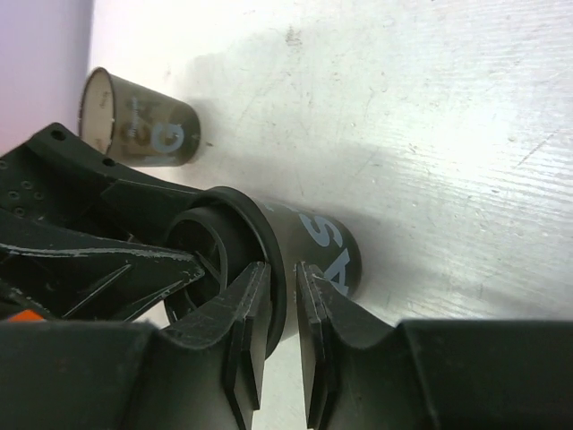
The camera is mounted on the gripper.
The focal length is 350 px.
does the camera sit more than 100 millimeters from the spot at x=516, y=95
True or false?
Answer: True.
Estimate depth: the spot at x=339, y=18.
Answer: I'd say 239 millimeters.
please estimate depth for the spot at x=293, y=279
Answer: 161 millimeters or so.
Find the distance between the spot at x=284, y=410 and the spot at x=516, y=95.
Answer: They're about 259 millimeters apart.
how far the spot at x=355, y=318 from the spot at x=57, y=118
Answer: I get 703 millimeters.
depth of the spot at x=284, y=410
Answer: It's 271 millimeters away.
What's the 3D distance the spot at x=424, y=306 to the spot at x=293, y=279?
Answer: Roughly 86 millimeters in a straight line.
